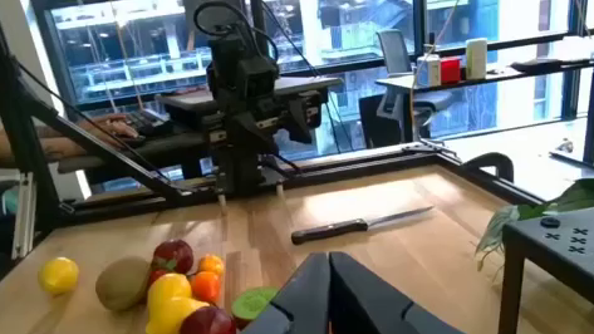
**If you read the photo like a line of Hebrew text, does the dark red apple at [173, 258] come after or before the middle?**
after

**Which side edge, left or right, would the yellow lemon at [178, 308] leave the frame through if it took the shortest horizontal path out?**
left

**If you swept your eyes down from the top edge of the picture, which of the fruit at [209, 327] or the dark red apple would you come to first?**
the dark red apple

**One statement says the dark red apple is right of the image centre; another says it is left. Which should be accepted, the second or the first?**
the second

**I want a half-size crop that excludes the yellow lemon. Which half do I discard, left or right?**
left

